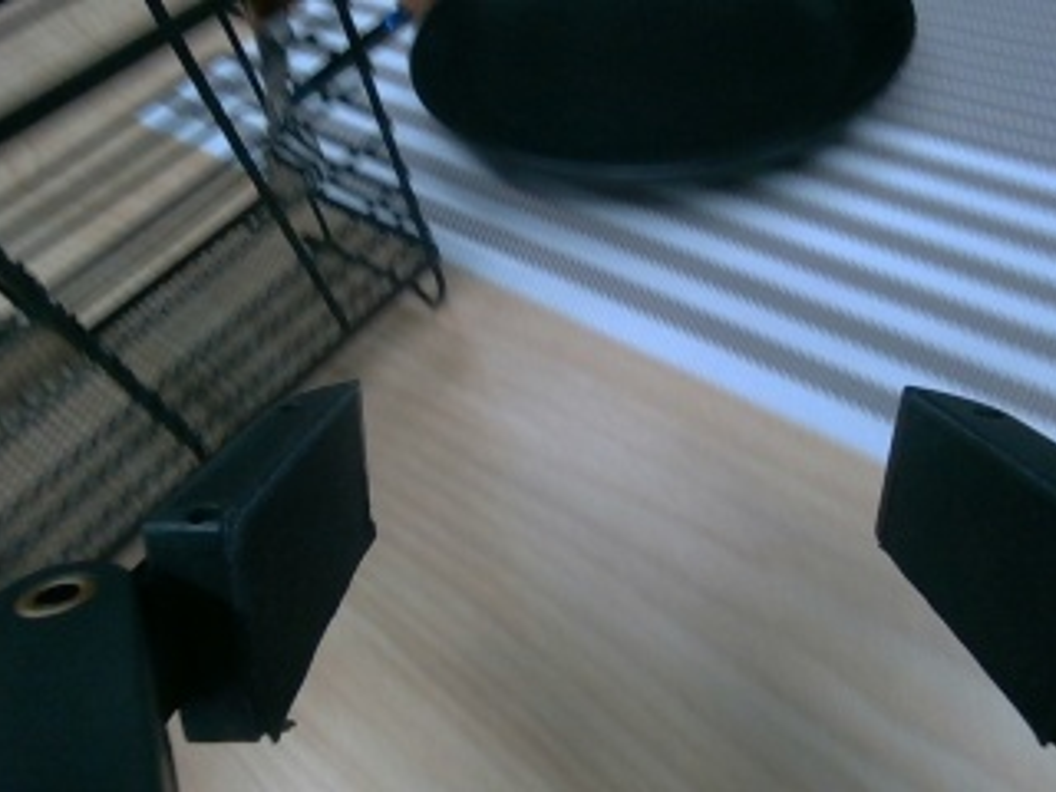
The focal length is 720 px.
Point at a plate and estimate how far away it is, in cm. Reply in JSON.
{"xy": [664, 74], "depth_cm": 31.5}
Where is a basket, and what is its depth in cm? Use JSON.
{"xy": [103, 315], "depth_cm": 28.1}
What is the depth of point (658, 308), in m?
0.249
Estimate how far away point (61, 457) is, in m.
0.243
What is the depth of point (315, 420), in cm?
8.4
